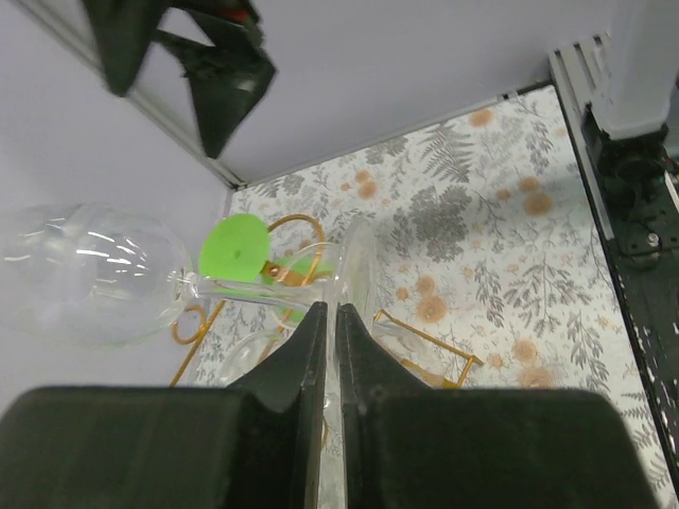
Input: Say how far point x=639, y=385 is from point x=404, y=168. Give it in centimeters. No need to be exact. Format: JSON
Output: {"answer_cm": 49}
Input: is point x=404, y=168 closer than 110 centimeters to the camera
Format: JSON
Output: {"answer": true}
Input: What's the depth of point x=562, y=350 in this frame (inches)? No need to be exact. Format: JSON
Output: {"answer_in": 20}
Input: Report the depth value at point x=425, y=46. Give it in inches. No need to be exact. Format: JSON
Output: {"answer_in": 28}
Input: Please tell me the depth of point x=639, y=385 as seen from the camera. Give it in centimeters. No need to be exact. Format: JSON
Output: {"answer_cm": 45}
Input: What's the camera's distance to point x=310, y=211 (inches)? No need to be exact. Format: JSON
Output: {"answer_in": 33}
